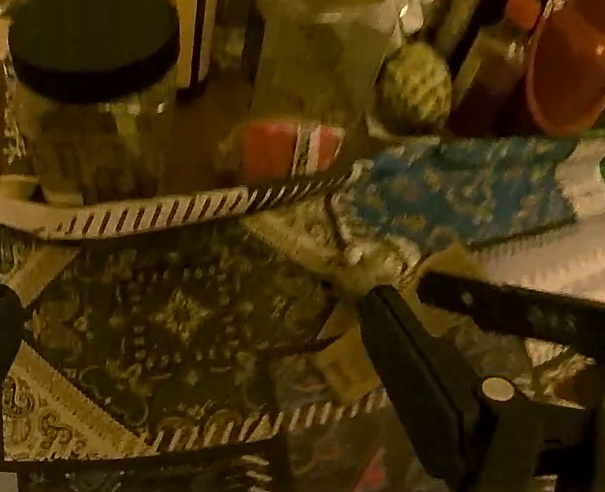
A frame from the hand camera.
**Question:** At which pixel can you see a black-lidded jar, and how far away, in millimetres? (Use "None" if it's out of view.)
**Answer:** column 95, row 101, 185 mm

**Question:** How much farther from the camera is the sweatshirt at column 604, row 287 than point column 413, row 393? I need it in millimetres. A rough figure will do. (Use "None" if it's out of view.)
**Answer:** None

